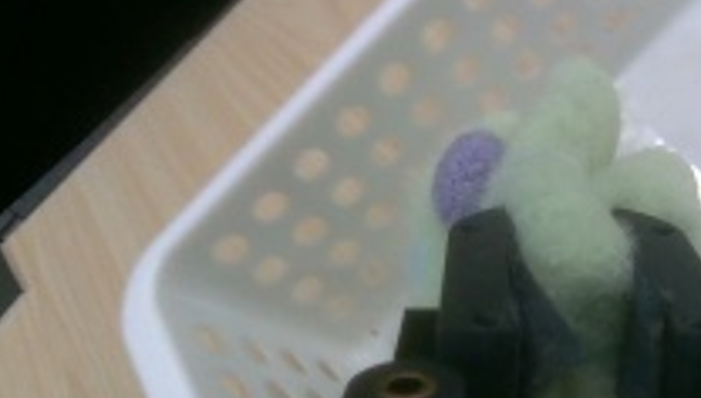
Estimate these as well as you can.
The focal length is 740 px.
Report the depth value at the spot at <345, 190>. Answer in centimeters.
Close to 20.6 cm.
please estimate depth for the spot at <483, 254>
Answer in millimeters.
The camera is 86 mm from the spot at <483, 254>.
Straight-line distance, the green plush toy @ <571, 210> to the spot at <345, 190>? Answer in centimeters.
The distance is about 11.9 cm.
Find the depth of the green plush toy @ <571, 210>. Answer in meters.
Looks like 0.090 m.
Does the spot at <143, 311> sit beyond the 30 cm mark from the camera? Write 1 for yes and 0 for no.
0
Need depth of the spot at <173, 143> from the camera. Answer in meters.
Maybe 0.335 m.
